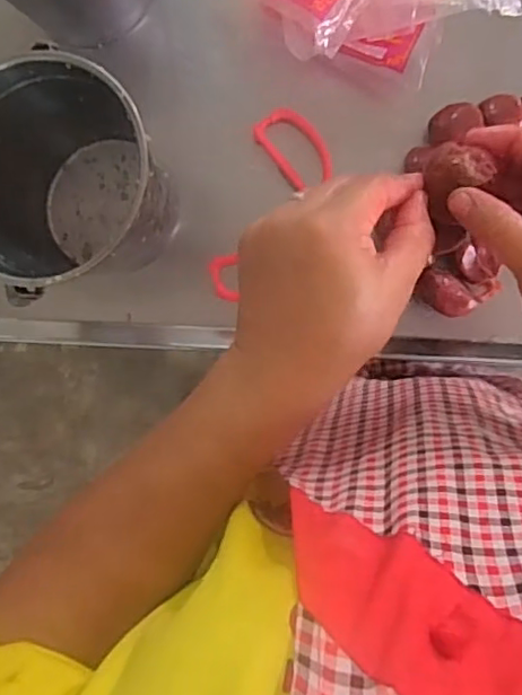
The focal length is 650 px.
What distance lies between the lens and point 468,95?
46.0 centimetres

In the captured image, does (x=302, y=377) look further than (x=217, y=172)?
No

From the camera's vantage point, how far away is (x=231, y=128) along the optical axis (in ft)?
1.578

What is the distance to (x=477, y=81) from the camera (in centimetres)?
45.7

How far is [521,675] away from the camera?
0.207 metres

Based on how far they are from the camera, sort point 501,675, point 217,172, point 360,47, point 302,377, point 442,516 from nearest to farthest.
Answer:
1. point 501,675
2. point 442,516
3. point 302,377
4. point 360,47
5. point 217,172

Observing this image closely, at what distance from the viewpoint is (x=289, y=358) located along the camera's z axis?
0.936 feet

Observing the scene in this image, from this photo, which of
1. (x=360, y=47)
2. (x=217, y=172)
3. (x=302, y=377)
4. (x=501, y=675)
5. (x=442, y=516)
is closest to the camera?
(x=501, y=675)

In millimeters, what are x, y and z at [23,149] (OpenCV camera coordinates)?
(-167, -139, 434)

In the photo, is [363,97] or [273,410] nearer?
[273,410]

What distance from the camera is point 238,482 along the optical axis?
30.3 centimetres

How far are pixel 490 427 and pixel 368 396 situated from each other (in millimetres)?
83

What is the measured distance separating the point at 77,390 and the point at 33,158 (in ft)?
2.973

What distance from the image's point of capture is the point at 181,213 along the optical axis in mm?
491

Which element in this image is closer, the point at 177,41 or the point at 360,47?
the point at 360,47

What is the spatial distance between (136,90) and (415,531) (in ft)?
1.286

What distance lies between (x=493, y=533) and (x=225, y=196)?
1.044ft

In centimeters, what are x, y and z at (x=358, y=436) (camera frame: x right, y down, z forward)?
(5.0, 4.5, 34.7)

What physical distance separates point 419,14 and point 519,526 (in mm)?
334

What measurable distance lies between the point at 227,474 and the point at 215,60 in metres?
0.329

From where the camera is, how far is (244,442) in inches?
11.58

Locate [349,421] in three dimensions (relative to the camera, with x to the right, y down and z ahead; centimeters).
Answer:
(4.9, 4.0, 37.3)

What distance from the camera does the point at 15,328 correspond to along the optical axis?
1.659ft
